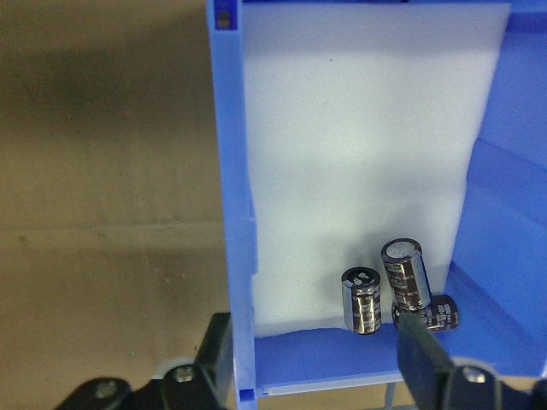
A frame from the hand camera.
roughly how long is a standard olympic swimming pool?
50 metres
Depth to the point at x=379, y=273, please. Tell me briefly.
352 mm from the camera.
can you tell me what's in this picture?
a blue bin with a white pad on the bottom holds three dark cylindrical parts that look like capacitors, with black gripper fingers at the lower edge and a brown cardboard-like surface to the left.
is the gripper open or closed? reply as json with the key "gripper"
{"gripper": "open"}
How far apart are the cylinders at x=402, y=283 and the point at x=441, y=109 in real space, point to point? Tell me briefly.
About 138 mm, straight-line.
